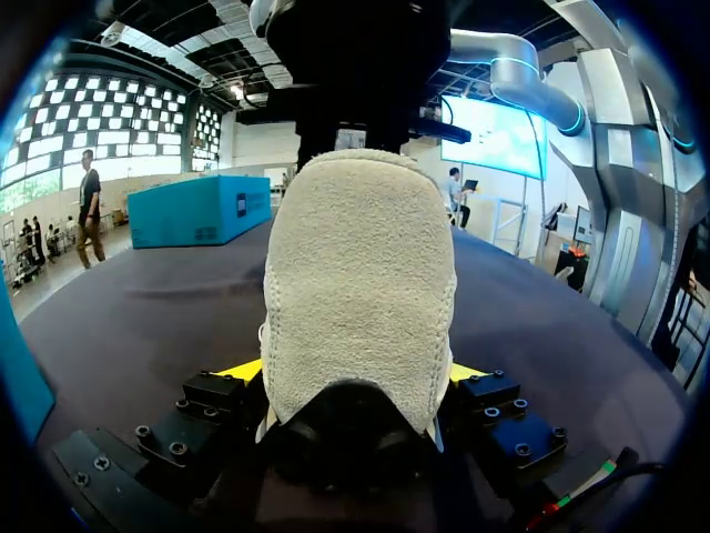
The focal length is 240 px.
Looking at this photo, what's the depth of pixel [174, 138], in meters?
3.83 meters
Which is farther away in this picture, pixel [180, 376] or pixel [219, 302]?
Pixel [219, 302]
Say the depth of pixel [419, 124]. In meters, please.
0.11 meters
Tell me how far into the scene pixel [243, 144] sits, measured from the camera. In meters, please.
5.17 meters
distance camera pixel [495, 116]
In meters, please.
1.43 meters
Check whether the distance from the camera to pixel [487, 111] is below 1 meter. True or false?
False
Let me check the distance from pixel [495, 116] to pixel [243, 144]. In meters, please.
5.99 meters
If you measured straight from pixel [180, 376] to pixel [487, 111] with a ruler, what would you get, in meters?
2.37 meters
